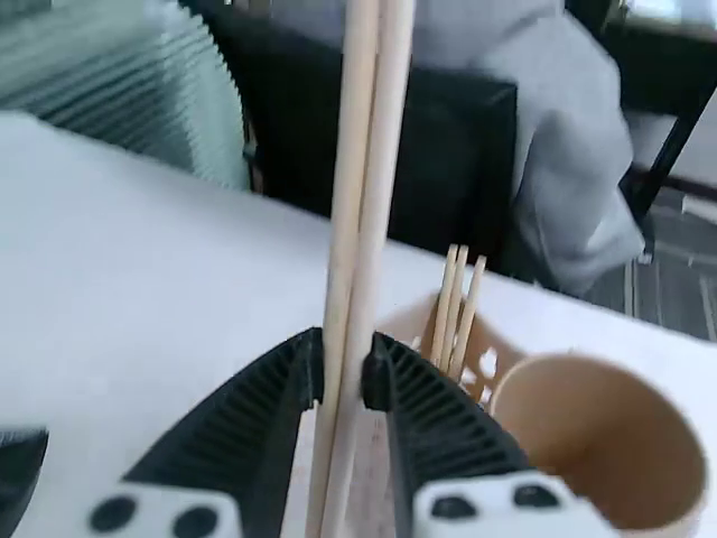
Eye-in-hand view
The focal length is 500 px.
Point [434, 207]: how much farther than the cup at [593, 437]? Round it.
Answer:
39 cm
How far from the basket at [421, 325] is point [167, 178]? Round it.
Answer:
50 cm
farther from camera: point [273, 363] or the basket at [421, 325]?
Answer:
the basket at [421, 325]
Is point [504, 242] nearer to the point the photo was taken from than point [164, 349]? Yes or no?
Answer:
no
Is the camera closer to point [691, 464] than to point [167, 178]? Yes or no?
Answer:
yes
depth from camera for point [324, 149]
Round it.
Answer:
63 cm
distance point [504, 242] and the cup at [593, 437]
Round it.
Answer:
44 cm
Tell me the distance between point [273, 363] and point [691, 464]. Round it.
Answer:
16 cm
